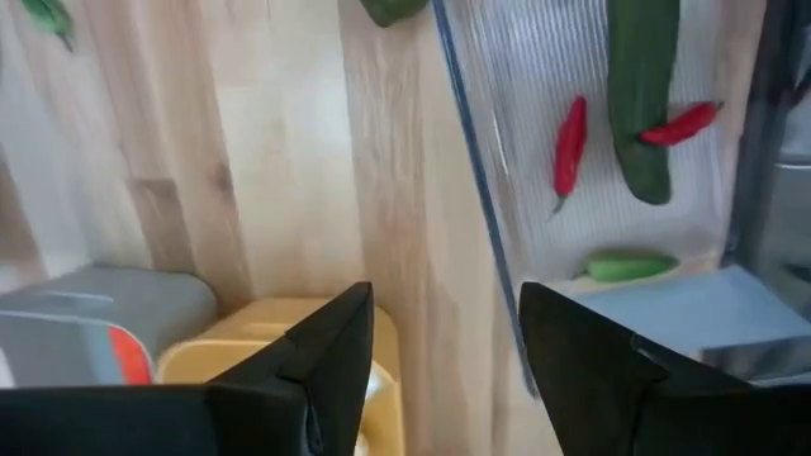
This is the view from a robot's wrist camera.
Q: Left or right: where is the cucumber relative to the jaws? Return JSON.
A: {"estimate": "right"}
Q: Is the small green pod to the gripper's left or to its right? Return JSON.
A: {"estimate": "right"}
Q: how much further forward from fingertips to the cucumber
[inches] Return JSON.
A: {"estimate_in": 4.7}
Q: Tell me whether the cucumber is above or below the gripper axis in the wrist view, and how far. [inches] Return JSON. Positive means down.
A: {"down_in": -2.1}
